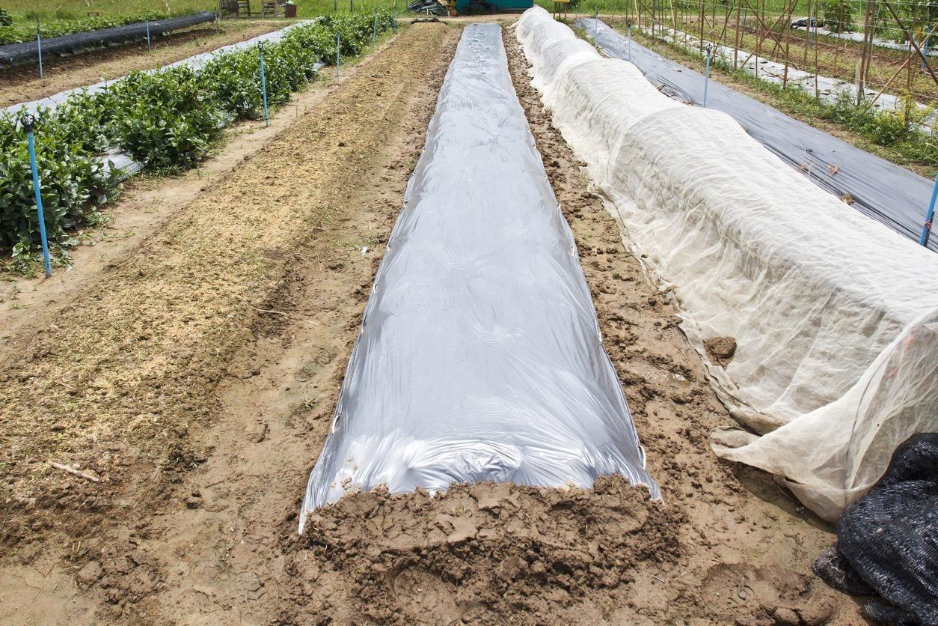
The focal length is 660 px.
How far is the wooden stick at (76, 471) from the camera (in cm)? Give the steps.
Endpoints: (51, 463), (100, 481)
Real size ≈ 31.3 cm
Size in pixels = sqrt((100 - 51)^2 + (481 - 463)^2) = 52 px
Distance from the camera = focal length * real size / size in pixels = 660 * 31.3 / 52 = 397.3 cm
